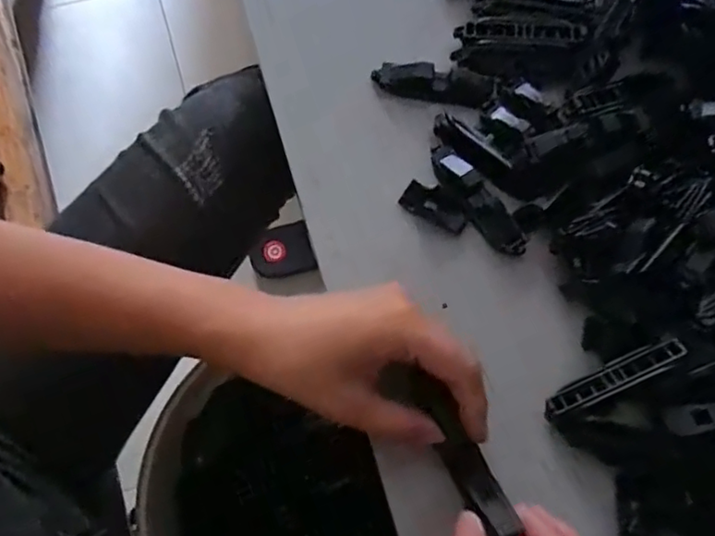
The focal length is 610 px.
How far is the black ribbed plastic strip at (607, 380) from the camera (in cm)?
32.1
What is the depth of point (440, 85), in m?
0.373
